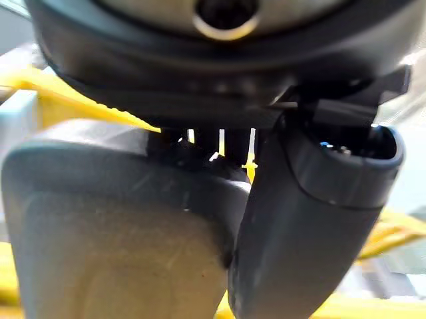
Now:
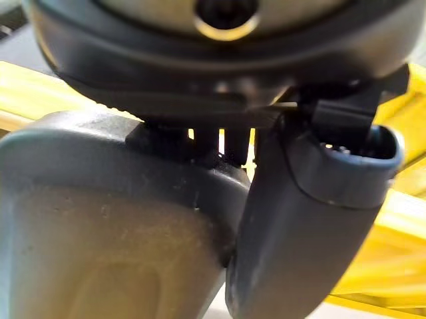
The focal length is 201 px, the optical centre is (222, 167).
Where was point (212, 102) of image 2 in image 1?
on the gripper
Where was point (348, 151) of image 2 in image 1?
on the gripper
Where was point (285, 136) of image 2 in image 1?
on the gripper
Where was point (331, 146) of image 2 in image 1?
on the gripper
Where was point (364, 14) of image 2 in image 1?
on the gripper
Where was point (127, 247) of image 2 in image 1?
moved
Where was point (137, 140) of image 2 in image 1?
moved
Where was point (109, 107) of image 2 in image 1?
on the gripper
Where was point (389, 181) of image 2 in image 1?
on the gripper
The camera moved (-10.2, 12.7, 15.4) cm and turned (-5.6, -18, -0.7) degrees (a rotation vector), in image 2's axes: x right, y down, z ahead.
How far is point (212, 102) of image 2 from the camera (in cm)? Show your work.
Same point in image 1: it moves with the camera, so can't triangulate
Depth by eye ≈ 5.8 cm
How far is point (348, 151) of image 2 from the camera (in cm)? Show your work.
Same point in image 1: it moves with the camera, so can't triangulate
Depth by eye ≈ 5.8 cm
